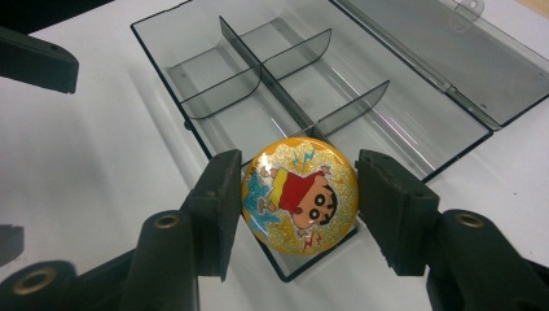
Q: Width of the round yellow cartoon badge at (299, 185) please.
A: approx. 0.037 meters
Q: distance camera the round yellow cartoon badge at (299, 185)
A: approx. 0.087 meters
